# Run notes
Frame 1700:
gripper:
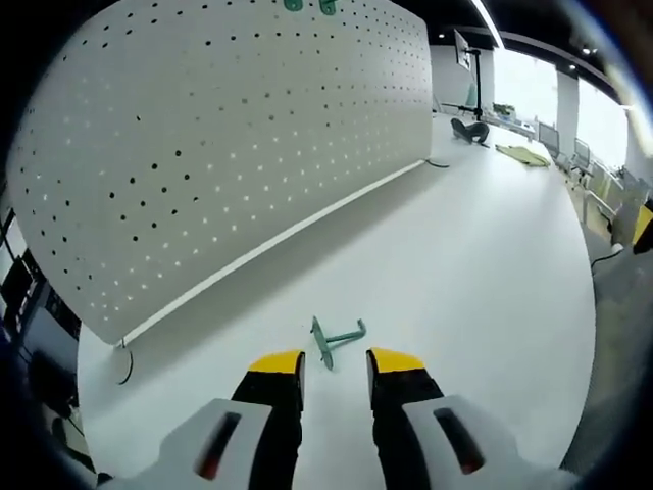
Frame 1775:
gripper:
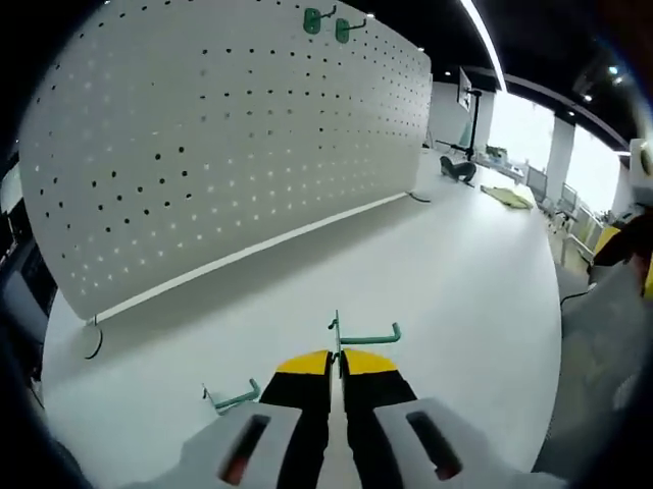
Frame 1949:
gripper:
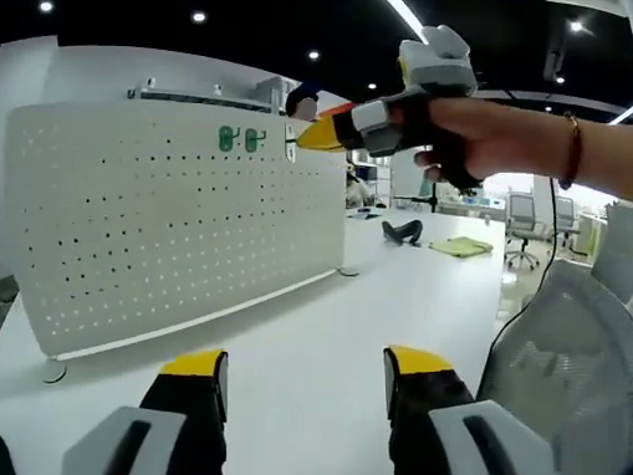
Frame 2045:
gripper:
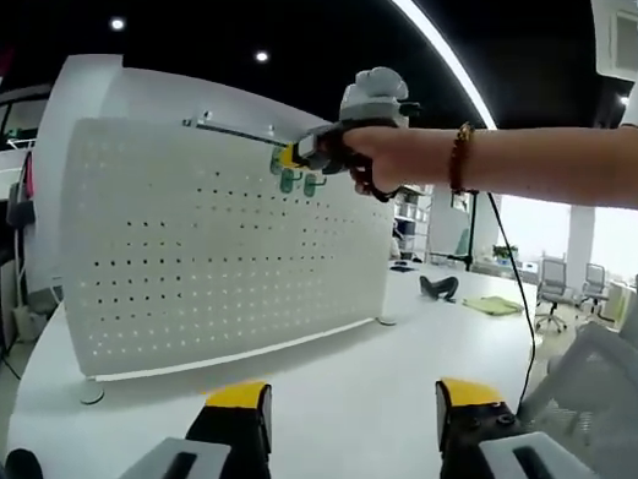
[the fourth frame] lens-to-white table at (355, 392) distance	13.4 in
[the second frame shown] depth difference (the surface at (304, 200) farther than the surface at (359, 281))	2.1 in
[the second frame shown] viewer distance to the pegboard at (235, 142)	7.7 in
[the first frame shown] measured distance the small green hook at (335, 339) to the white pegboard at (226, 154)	7.8 in
